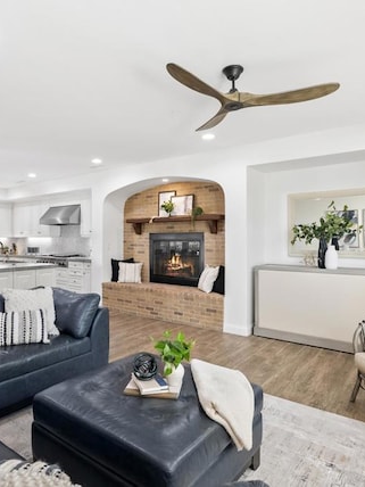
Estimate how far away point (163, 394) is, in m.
1.95
